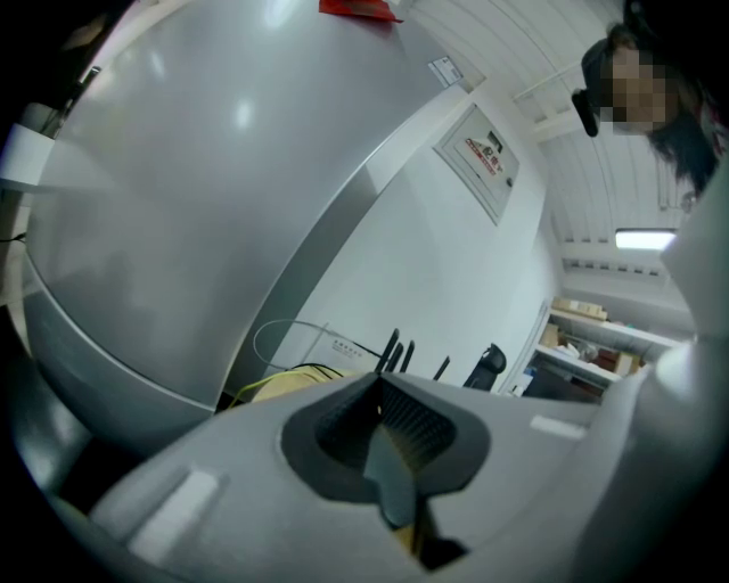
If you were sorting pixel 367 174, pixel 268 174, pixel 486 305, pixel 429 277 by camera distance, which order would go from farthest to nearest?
pixel 486 305, pixel 429 277, pixel 367 174, pixel 268 174

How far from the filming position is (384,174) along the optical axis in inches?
20.14

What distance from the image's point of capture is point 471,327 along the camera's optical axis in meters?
0.707

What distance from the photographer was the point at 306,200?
6.95 inches

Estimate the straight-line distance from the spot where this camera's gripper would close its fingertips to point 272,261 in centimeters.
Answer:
15.7

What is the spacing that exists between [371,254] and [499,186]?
733 mm

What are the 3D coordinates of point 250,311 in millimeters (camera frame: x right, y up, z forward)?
(-137, -26, 176)

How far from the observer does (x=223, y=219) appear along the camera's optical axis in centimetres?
14.1

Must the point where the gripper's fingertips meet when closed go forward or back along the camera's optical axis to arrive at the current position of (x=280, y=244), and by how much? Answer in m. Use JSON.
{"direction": "forward", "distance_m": 0.066}

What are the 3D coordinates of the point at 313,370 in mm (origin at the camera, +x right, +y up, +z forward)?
(-136, -207, 398)

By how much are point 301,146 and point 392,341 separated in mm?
286

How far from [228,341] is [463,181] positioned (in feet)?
2.741

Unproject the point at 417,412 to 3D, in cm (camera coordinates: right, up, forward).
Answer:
(2.3, -5.8, 6.8)

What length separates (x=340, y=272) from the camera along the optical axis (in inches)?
20.20

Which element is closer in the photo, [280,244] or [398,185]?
[280,244]

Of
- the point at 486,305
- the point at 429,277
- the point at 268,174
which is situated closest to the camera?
the point at 268,174

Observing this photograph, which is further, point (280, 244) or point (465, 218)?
point (465, 218)

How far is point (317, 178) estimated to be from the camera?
174 mm

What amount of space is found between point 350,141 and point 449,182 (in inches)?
21.67

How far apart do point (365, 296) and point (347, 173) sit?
39.5 cm

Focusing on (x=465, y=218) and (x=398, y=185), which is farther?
(x=465, y=218)

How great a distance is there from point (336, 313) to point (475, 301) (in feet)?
1.953

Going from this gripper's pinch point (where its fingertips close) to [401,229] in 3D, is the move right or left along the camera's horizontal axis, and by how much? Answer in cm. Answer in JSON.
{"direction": "right", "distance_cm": 10.2}

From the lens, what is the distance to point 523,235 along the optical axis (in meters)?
0.733

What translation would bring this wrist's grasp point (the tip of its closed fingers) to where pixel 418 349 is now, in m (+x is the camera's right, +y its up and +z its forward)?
(0.191, -0.184, 0.530)

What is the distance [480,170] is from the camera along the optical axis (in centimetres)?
58.2

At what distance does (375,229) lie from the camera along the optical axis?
520 millimetres
